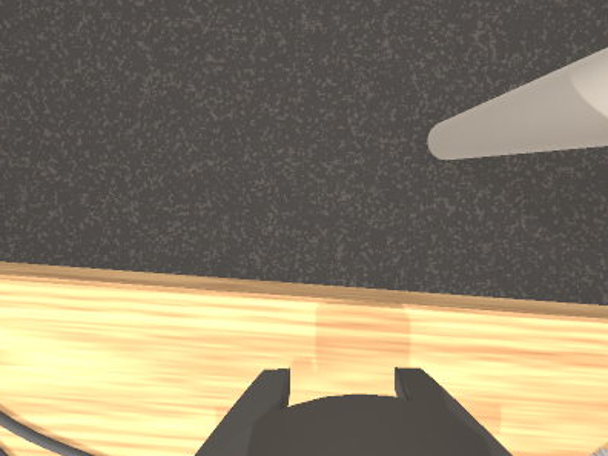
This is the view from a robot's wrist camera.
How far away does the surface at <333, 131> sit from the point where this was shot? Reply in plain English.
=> That's 108.3 centimeters.
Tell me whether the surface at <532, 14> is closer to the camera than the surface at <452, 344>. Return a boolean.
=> false
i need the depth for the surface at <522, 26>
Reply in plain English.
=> I'd say 102.5 centimeters.
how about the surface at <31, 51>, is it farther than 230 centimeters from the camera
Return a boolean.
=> false
